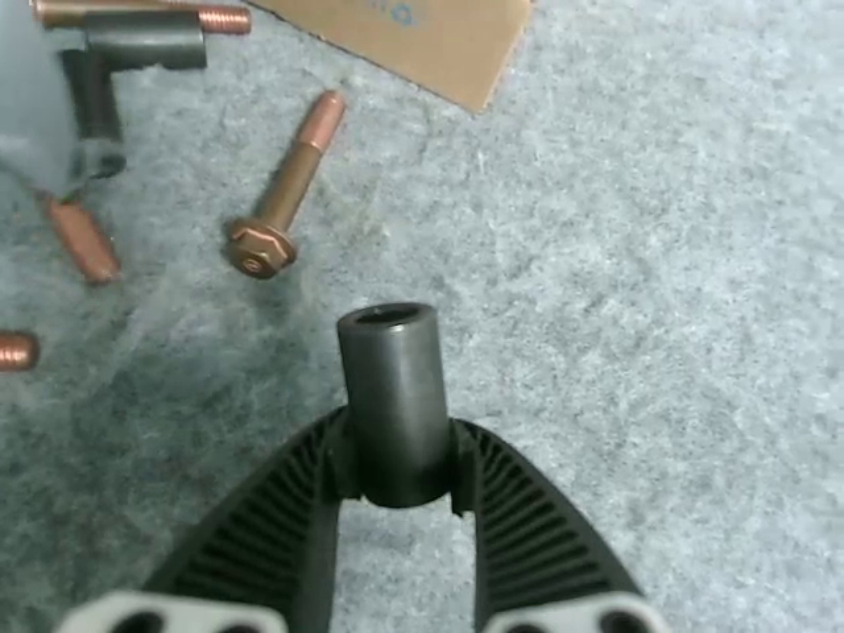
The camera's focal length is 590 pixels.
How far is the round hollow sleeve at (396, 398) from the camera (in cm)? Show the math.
Actual span ~ 4.0 cm
Edge pixels: (384, 303), (410, 506)
Span in pixels = sqrt((410 - 384)**2 + (506 - 303)**2) = 205 px
Distance = focal length * actual span / span in pixels = 590 * 4.0 / 205 = 11.5 cm
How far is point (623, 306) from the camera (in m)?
0.204
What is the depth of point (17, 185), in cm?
17.2
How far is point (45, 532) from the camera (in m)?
0.139
